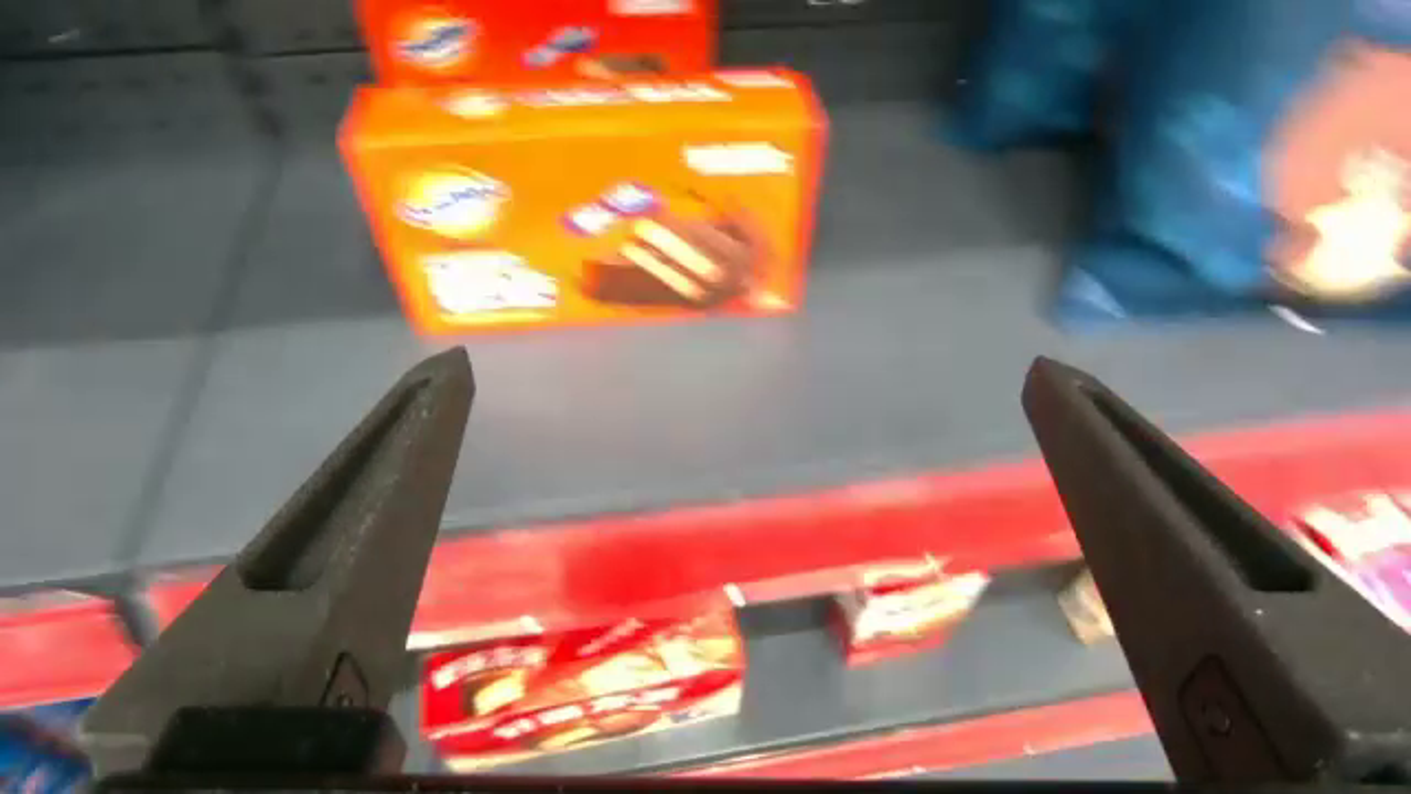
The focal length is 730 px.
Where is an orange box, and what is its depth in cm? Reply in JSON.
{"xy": [580, 201], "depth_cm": 29.2}
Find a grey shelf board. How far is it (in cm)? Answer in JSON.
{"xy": [860, 389], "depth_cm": 32.1}
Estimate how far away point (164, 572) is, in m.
0.261
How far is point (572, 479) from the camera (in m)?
0.287
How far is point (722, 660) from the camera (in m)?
0.545
